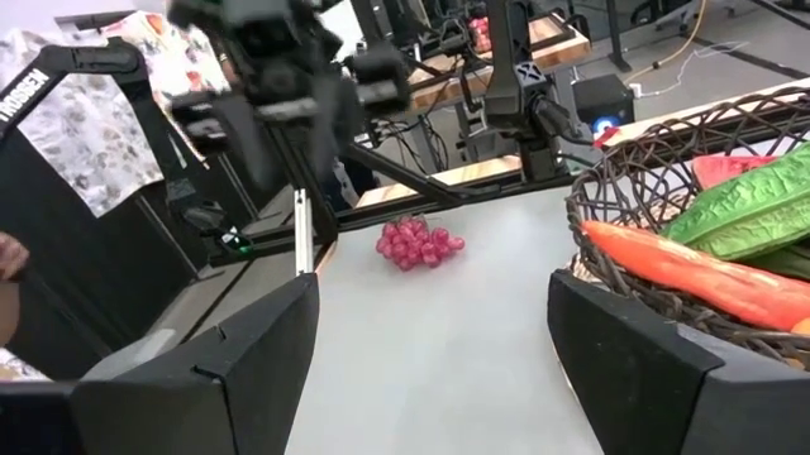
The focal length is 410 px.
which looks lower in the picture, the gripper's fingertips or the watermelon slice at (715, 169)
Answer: the gripper's fingertips
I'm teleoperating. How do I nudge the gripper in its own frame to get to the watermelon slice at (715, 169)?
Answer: right 25.8 centimeters, down 2.4 centimeters, forward 24.8 centimeters
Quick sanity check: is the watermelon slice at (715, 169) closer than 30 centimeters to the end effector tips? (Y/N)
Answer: N
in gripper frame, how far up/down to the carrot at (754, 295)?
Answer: down 6.9 centimeters
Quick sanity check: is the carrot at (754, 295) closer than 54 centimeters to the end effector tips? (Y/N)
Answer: Y
